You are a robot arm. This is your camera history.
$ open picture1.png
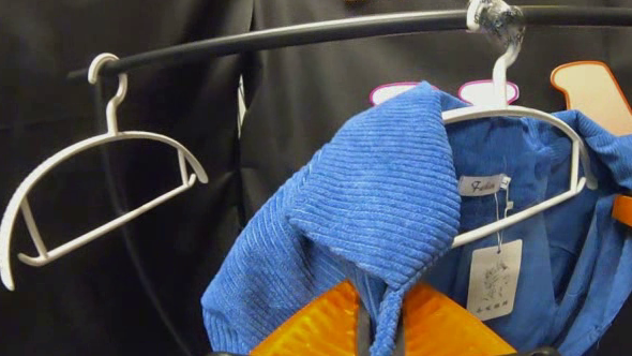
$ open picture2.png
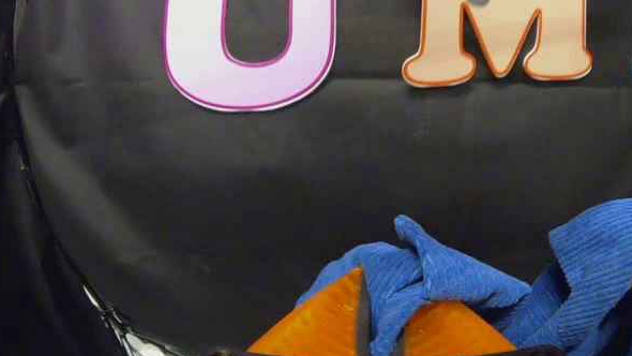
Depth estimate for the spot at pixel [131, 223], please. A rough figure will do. 0.54 m
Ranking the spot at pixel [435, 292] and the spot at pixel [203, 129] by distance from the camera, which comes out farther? The spot at pixel [203, 129]
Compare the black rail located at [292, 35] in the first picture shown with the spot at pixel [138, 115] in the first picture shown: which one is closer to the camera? The black rail located at [292, 35] in the first picture shown
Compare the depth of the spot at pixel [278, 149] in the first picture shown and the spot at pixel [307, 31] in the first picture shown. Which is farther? The spot at pixel [278, 149] in the first picture shown
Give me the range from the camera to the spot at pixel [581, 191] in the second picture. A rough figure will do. 0.49 m
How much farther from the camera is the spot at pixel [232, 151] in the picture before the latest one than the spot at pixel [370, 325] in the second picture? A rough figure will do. 0.74 m
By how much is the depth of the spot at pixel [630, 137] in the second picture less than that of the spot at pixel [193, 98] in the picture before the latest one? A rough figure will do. 0.26 m
